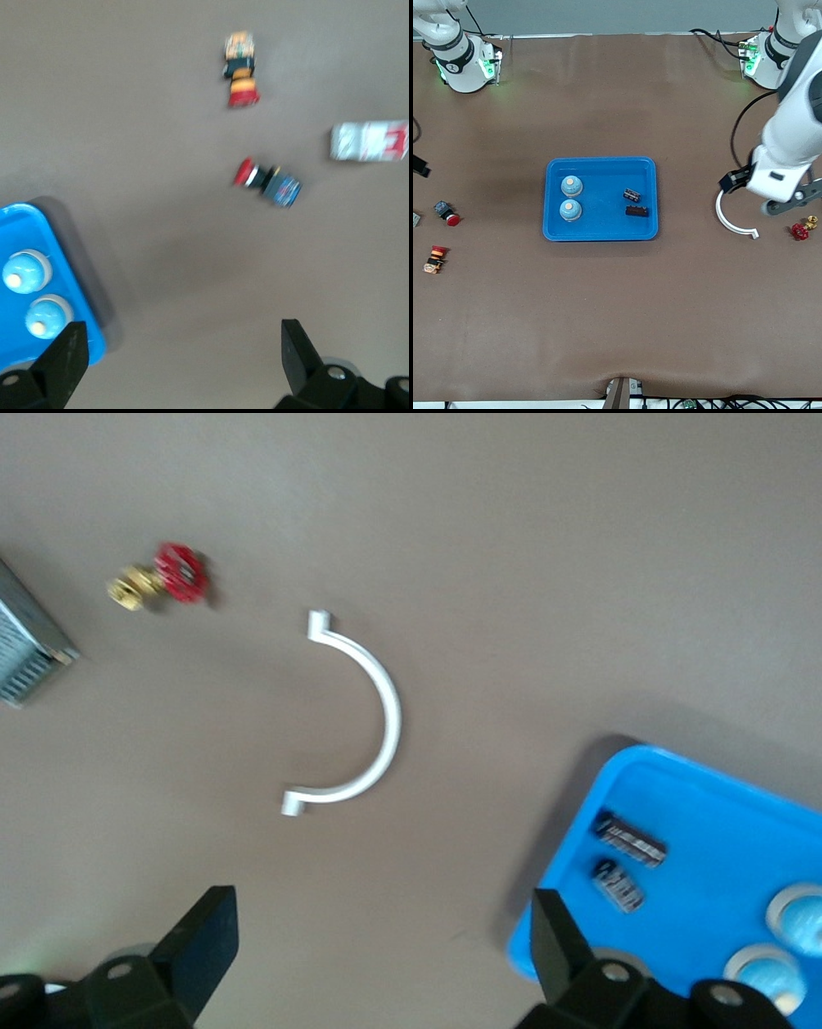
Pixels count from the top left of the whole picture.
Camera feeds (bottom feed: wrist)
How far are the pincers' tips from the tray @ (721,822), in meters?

0.431m.

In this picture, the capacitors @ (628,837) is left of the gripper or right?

Right.

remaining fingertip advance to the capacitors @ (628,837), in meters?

0.285m.

